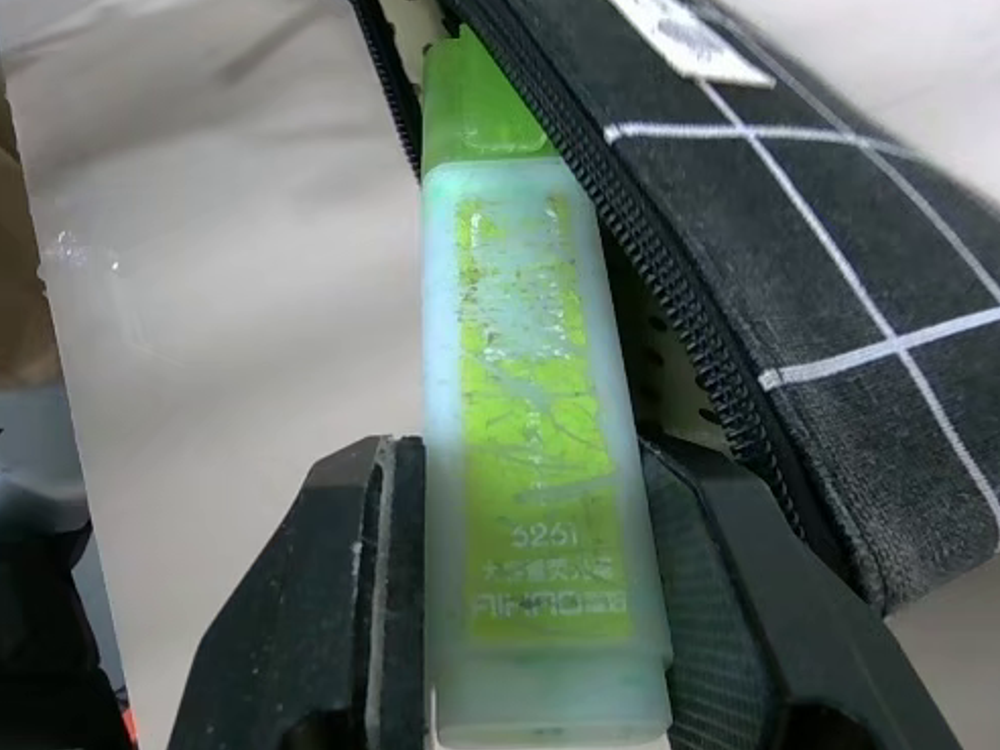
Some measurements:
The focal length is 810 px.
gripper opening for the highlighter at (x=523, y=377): 0.024 meters.
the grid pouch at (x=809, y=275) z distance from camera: 0.115 meters.
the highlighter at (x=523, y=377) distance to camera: 0.094 meters.
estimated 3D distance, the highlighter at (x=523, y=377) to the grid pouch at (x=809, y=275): 0.050 meters.
